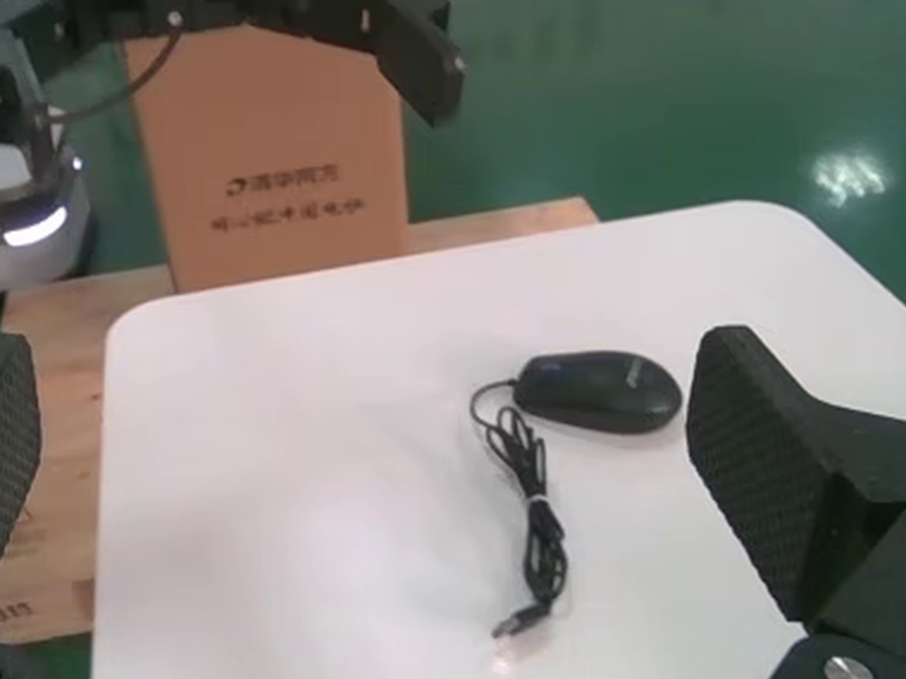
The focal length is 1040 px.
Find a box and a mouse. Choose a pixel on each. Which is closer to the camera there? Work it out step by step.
Box: at (268, 108), depth ≈ 159.0 cm
Mouse: at (592, 389), depth ≈ 68.2 cm
Depths: 68.2 < 159.0
Answer: mouse
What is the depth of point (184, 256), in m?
1.734
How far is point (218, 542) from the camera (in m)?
0.626
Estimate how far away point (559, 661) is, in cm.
54.1
